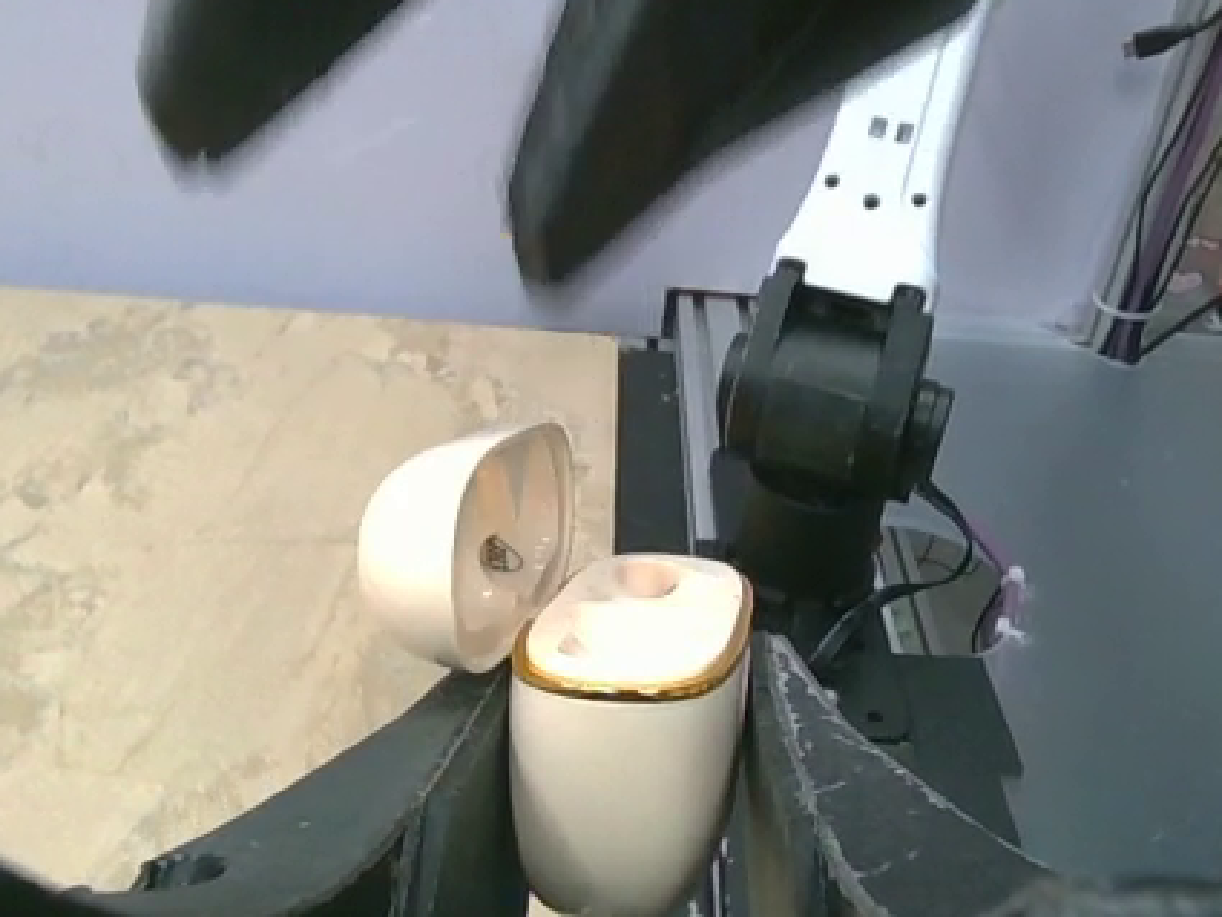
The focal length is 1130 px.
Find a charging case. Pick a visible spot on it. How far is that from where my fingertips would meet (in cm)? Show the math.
Where the fingertips would meet: pixel (640, 663), depth ≈ 14.8 cm
Charging case: pixel (625, 783), depth ≈ 10.8 cm
Forward = object depth − fingertip depth = 10.8 − 14.8 = -4.0 cm
Right of the fingertips ≈ 0.1 cm
Down from the fingertips ≈ 0.5 cm
Total distance = √(forward² + right² + down²) = √((-4.0)² + 0.1² + 0.5²) = 4.0 cm
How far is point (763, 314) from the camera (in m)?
0.424
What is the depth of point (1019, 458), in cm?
63.5
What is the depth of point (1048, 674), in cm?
49.1
